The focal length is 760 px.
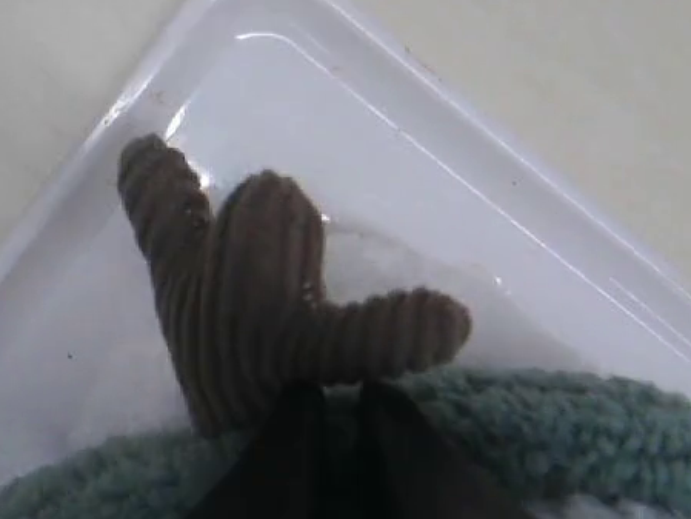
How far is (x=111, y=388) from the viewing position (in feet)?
0.796

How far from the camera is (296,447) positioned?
0.092 m

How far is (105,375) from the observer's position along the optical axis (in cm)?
24.2

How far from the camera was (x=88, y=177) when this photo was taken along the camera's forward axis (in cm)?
23.8

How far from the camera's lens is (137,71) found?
0.238 meters

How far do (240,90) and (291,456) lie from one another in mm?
174

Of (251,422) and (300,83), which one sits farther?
(300,83)

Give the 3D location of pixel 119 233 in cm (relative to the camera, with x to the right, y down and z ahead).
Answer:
(-7.3, -0.8, 24.0)

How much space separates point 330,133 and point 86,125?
7.8 cm

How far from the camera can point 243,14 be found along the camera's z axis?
242mm

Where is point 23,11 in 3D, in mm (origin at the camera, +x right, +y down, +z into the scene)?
(-100, -77, 233)

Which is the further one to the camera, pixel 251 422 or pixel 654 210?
pixel 654 210

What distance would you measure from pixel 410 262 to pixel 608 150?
7.9cm

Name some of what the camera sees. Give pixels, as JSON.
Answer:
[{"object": "green scarf", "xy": [560, 433]}]

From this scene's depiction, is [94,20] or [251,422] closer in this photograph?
[251,422]

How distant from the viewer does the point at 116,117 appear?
0.238 meters

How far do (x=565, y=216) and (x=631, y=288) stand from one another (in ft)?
0.114

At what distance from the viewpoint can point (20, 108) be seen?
23.4 cm
